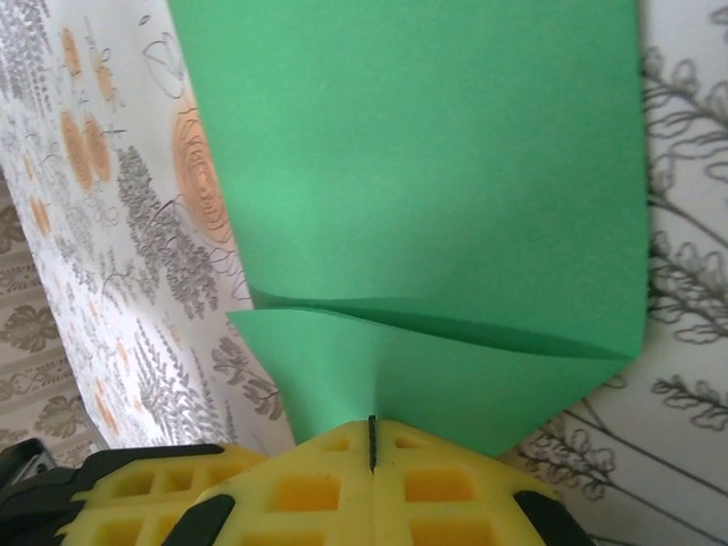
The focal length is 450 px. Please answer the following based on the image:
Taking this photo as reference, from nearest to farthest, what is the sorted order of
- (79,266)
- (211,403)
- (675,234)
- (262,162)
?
(675,234), (262,162), (211,403), (79,266)

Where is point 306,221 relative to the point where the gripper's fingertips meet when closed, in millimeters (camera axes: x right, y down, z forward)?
(-14, -47, 2)

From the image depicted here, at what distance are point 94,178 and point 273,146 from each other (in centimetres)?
16.6

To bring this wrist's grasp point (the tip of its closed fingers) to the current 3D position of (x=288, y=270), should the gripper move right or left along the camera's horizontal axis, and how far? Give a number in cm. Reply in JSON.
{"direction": "left", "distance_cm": 2.0}

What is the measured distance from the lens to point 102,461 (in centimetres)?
13.1

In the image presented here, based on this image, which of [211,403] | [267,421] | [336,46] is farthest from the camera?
[211,403]

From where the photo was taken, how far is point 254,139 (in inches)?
3.97

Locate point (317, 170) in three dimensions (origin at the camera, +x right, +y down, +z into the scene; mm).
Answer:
(-10, -20, 88)

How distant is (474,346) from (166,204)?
0.128m

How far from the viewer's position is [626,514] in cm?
6.3

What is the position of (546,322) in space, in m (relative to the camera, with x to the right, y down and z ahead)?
(0.025, 0.007, 0.063)

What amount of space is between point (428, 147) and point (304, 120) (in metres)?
0.030

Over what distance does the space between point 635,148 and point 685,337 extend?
0.023 meters

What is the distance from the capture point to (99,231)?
0.787 feet

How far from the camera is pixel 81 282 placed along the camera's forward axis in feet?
1.071

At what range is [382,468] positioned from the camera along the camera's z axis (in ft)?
0.229

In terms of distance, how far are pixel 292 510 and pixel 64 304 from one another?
0.458 metres

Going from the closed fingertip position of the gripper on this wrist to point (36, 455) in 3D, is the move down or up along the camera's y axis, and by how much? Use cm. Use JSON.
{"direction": "down", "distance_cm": 2.7}

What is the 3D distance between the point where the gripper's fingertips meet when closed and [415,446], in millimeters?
17

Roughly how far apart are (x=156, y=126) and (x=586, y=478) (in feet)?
0.493

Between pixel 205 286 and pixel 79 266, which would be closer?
pixel 205 286

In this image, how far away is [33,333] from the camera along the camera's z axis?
1.956 ft

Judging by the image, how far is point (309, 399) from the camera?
11.7cm

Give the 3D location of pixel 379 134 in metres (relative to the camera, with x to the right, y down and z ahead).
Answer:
(0.002, -0.023, 0.075)

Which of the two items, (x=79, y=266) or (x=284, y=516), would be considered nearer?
(x=284, y=516)

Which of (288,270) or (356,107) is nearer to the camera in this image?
(356,107)

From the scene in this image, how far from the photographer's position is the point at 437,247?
0.073m
